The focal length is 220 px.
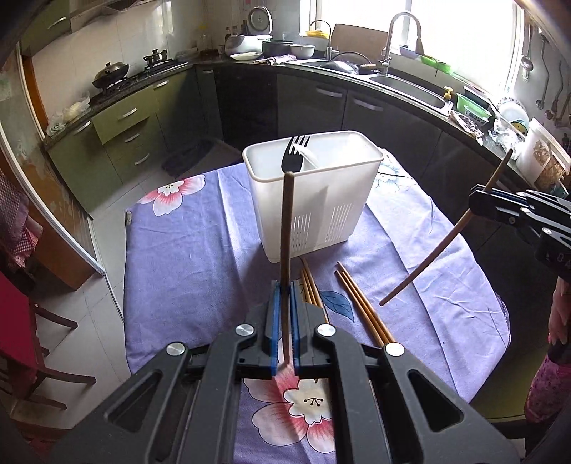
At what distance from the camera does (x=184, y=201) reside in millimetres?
390

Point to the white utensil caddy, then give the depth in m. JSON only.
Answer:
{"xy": [314, 200], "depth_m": 0.224}

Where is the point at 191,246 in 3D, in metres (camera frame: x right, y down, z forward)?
(-0.148, 0.019, 0.331)

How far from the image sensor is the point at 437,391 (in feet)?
0.14

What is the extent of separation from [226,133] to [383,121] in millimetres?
1263

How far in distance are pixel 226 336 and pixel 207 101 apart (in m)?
1.85

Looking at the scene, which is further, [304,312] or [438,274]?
[438,274]

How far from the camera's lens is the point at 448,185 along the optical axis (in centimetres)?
66.0

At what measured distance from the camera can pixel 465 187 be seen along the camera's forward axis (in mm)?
602

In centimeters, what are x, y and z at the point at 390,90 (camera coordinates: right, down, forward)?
(41.8, -55.9, 64.5)

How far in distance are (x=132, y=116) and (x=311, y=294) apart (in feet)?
5.21

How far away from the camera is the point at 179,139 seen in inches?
62.51

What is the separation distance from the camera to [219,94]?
1.29 metres

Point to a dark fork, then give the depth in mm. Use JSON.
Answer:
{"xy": [293, 157], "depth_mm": 228}

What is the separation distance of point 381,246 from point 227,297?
245mm

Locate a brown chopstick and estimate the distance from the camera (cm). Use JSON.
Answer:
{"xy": [286, 232], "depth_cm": 11.6}

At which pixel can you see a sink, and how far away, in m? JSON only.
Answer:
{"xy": [410, 86], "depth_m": 0.806}

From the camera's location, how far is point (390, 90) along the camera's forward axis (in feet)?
2.13

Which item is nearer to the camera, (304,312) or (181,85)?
(304,312)

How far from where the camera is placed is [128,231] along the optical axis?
0.36m

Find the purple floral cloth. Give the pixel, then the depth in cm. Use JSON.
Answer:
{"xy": [186, 271], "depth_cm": 30.4}

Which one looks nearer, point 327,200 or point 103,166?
point 327,200
